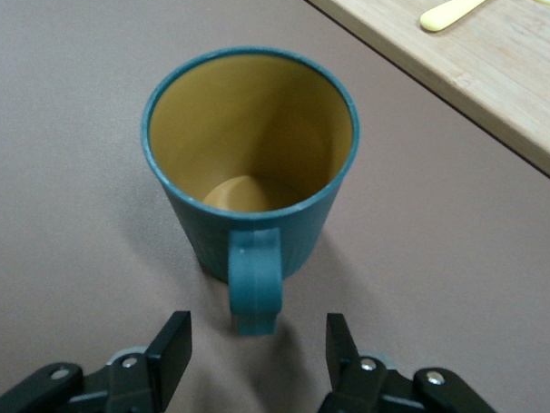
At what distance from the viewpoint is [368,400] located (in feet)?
0.291

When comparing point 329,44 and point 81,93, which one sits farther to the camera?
point 329,44

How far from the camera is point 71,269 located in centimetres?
20.1

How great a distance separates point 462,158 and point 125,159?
0.237 meters

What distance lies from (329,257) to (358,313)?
3.6cm

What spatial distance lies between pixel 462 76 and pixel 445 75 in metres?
0.014

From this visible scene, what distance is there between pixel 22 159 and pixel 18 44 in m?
0.120

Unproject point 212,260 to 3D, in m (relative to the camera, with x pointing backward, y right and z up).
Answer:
(-0.168, -0.030, -0.026)

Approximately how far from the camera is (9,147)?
238 millimetres

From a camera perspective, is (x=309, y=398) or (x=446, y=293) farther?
(x=446, y=293)

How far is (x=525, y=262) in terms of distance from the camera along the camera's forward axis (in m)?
0.214

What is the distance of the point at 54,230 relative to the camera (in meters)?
0.211

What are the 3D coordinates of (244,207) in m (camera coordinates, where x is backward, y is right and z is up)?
(-0.220, -0.019, -0.001)

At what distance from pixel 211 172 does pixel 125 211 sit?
6.1cm

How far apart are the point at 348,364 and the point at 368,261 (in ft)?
0.336

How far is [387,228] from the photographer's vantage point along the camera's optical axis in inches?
8.74

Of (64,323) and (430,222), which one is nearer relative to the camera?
(64,323)

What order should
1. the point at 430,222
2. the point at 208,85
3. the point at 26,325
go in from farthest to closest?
the point at 430,222, the point at 26,325, the point at 208,85

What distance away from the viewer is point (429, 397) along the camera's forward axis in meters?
0.096

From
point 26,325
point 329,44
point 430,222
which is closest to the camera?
point 26,325

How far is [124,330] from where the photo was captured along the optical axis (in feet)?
0.611

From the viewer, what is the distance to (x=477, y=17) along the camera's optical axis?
1.004 feet

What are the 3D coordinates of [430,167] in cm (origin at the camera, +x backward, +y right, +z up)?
(-24.6, 11.0, 2.8)
